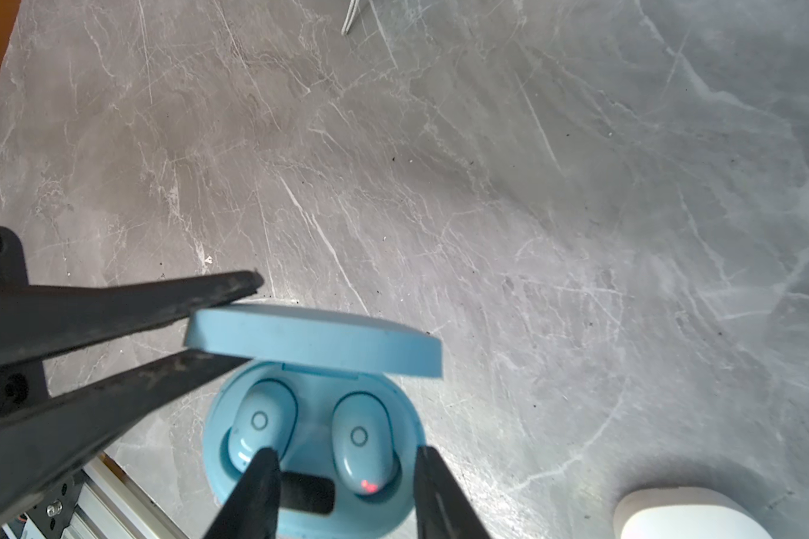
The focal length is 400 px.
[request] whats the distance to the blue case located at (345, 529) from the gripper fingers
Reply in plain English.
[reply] I'd put it at 17mm.
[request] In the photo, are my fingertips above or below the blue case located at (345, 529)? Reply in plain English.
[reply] The fingertips appear above the blue case located at (345, 529) in the photo.
